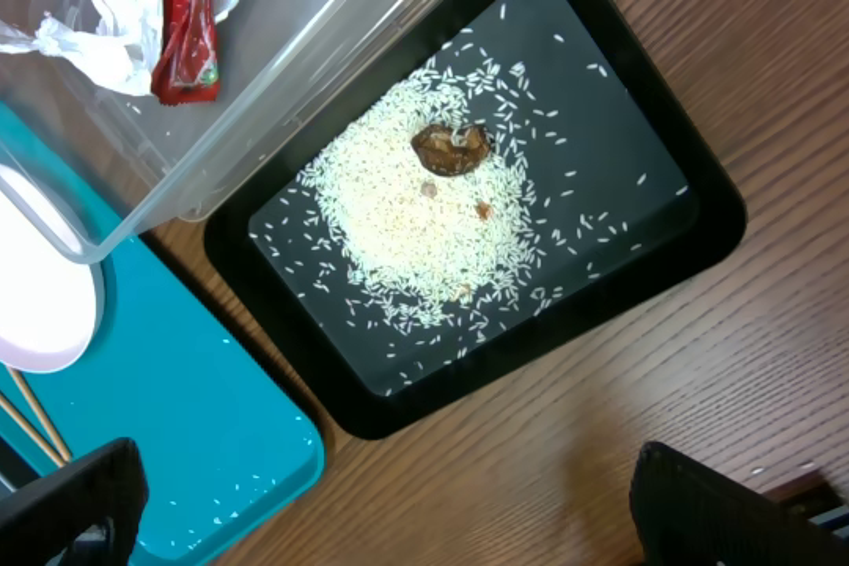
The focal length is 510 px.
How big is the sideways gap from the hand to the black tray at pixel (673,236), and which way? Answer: 16.3 centimeters right
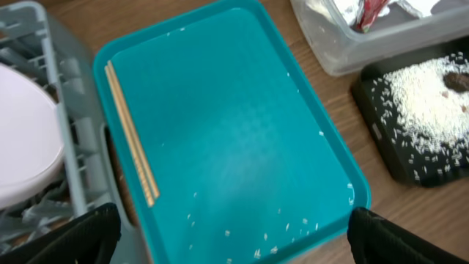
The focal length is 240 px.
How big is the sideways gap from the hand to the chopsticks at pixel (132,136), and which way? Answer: 15.4 centimeters left
